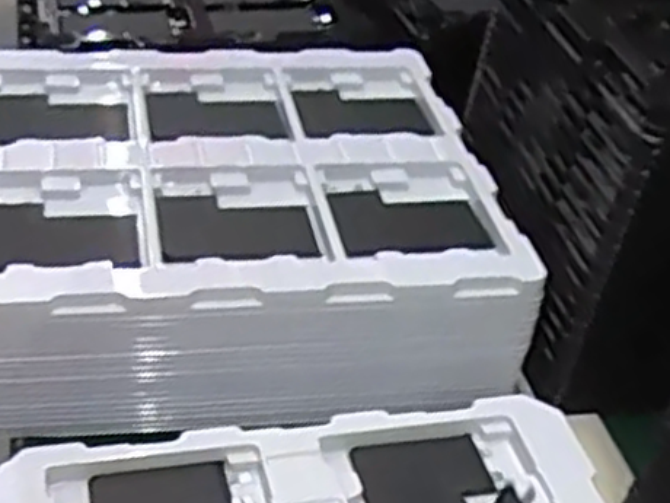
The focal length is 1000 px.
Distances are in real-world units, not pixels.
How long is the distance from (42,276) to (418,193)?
23.4 cm

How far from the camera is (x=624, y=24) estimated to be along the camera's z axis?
589mm

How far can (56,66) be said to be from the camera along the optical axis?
696 millimetres

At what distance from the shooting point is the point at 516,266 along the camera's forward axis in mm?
555

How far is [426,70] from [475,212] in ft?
0.55

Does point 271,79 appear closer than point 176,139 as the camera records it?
No

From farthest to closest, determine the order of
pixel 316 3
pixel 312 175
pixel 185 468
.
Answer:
pixel 316 3
pixel 312 175
pixel 185 468

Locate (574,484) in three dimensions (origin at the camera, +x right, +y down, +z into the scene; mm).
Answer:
(112, 110, 472)

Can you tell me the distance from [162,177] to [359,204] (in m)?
0.12

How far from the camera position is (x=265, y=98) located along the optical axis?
705mm

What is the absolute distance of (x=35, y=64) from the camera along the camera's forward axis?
694 millimetres

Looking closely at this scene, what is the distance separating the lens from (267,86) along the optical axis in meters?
0.71

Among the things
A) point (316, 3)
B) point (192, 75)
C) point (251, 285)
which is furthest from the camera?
point (316, 3)

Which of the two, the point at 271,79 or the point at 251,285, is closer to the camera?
the point at 251,285

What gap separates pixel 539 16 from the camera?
621mm

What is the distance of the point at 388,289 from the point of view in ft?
1.74

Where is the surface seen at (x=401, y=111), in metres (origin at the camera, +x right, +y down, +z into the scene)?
(0.044, -0.096, 0.711)

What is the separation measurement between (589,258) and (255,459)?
21.1cm

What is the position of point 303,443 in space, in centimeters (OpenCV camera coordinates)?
(-1.6, 9.3, 47.8)

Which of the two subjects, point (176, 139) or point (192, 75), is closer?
point (176, 139)

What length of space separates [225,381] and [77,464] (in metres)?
0.11

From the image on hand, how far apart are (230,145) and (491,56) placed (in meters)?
0.19

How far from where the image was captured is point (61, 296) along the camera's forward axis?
0.49m
